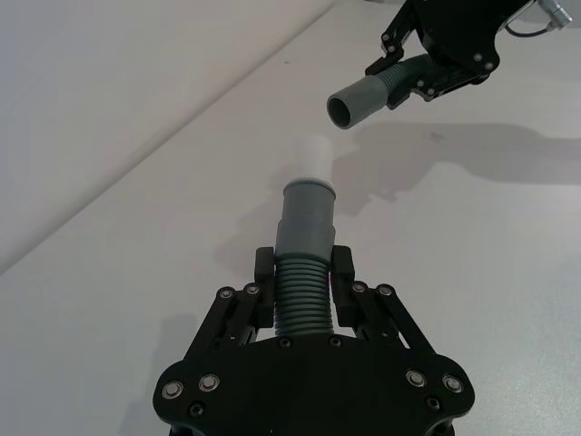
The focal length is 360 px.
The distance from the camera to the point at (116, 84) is 14.0 in.
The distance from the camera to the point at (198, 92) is 18.7 in.
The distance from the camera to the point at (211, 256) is 11.8 in.
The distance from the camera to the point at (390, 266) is 11.9 in.
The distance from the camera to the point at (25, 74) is 10.9 in.
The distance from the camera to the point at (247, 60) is 22.2 in.
